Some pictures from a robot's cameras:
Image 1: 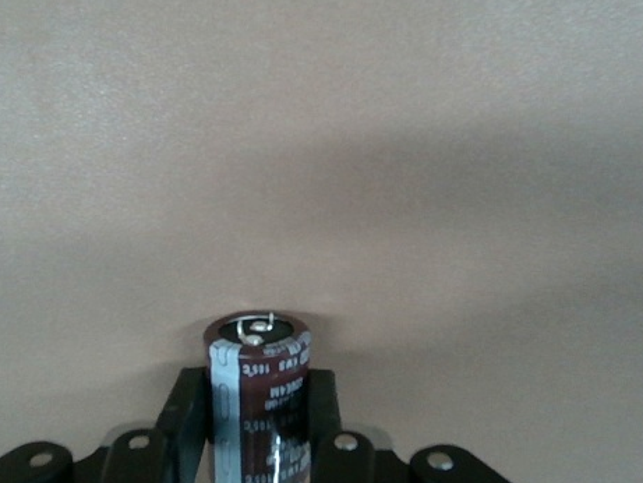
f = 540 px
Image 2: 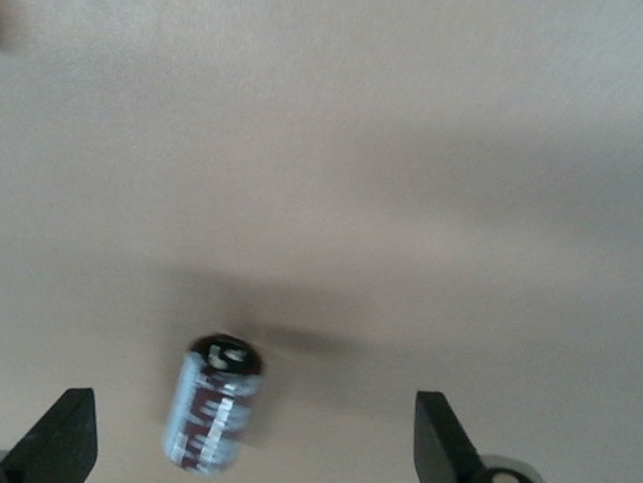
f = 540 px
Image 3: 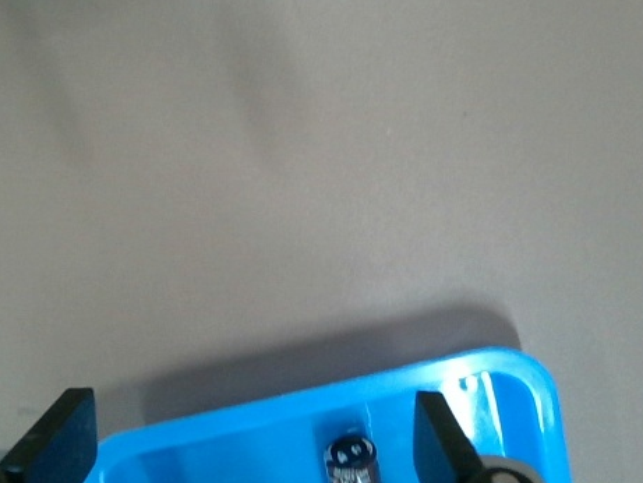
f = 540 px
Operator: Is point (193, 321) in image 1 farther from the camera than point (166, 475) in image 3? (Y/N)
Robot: N
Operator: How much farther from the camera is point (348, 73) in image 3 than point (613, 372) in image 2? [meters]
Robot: 0.053 metres
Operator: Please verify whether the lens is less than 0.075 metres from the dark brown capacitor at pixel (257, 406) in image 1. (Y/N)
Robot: N
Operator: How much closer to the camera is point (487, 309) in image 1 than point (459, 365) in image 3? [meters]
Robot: 0.108 metres
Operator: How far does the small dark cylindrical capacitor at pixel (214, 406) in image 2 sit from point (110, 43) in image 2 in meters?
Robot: 0.141 metres
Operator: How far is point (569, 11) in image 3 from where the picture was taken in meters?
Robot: 0.266 metres
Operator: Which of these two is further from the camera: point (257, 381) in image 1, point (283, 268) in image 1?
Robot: Point (283, 268) in image 1
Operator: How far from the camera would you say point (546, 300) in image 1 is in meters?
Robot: 0.175 metres
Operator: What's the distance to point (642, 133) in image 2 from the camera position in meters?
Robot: 0.187 metres
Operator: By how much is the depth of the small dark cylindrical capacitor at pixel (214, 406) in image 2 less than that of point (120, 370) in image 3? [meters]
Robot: 0.106 metres
